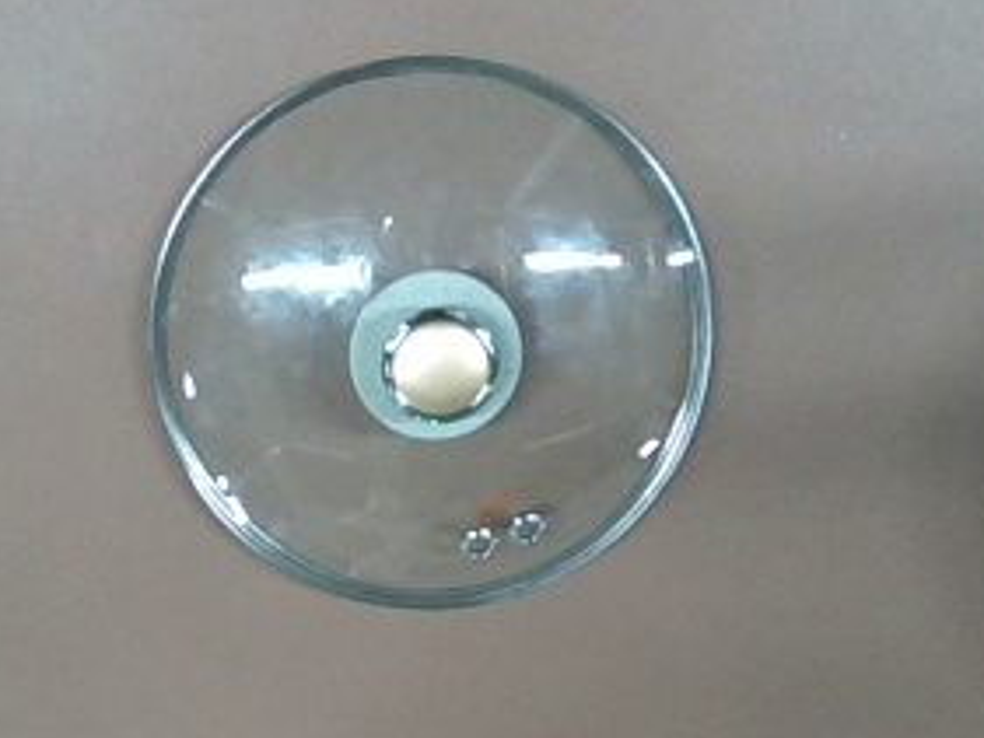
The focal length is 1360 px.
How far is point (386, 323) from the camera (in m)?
0.547
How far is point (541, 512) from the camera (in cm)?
59.9
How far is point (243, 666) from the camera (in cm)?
62.1
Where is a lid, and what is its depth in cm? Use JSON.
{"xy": [432, 334], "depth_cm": 53.2}
